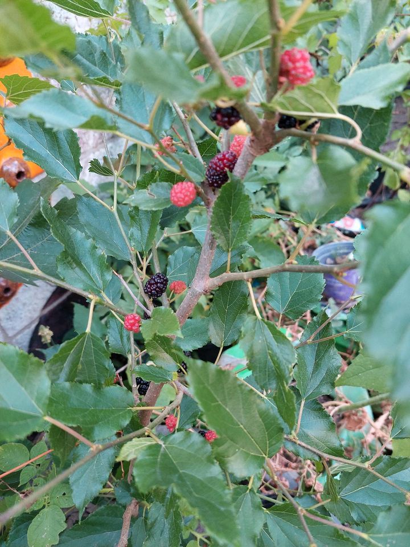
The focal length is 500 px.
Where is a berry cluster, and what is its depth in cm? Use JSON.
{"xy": [295, 67], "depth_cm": 25.7}
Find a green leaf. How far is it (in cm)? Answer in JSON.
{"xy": [236, 419], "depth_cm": 33.5}
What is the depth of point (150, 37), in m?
0.331
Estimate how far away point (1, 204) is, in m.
0.421
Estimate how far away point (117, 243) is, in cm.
47.1
